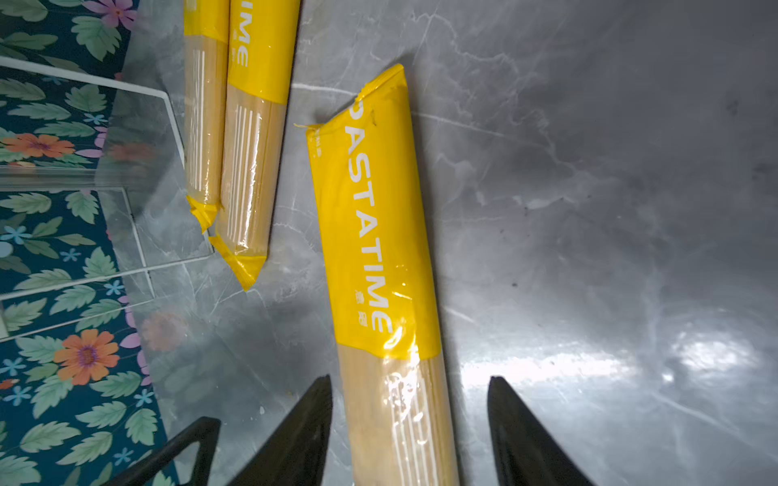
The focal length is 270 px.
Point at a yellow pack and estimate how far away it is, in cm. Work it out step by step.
Location: (360, 147)
Edges: (355, 100), (390, 357)
Apparent size = √((390 − 355)² + (357 − 100)²) = 259 px
Actual size ≈ 14.1 cm
Depth = focal length × actual size / apparent size = 270 × 14.1 / 259 = 14.7 cm
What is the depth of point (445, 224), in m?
0.160
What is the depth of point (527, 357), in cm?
14.4
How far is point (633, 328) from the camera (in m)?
0.118
